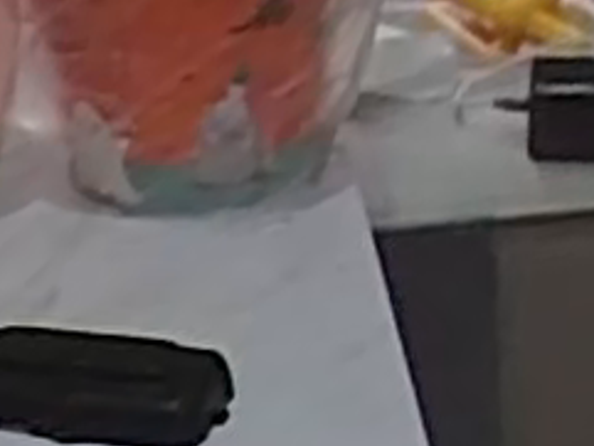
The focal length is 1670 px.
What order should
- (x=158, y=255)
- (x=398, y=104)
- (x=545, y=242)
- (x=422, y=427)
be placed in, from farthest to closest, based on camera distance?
1. (x=398, y=104)
2. (x=545, y=242)
3. (x=158, y=255)
4. (x=422, y=427)

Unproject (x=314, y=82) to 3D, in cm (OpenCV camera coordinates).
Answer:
(0.8, -6.4, 77.3)

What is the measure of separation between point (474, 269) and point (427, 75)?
20.7cm

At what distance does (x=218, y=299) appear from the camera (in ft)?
2.418

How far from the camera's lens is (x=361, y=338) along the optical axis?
68.4 cm

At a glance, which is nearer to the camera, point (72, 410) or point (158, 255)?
point (72, 410)

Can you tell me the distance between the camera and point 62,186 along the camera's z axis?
810mm

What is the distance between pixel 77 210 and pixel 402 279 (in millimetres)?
199

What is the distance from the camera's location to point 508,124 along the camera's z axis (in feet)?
3.368

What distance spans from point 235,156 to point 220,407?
0.556ft

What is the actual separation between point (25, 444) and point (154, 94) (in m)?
0.195

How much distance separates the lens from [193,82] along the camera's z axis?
0.750 metres

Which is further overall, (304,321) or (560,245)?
(560,245)

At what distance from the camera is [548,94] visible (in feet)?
3.232

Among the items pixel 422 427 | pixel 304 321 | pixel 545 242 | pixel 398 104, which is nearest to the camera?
pixel 422 427

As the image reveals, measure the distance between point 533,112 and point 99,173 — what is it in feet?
0.962

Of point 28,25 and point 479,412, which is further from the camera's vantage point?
point 479,412

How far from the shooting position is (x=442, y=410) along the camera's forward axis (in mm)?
969

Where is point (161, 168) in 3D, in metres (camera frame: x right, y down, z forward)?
(-0.063, -0.025, 0.778)

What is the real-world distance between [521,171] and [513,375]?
0.119 metres

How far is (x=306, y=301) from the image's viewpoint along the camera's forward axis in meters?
0.722

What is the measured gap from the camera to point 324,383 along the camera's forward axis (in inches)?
25.72

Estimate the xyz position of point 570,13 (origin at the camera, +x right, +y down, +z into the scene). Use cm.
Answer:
(19.1, -14.6, 119.0)
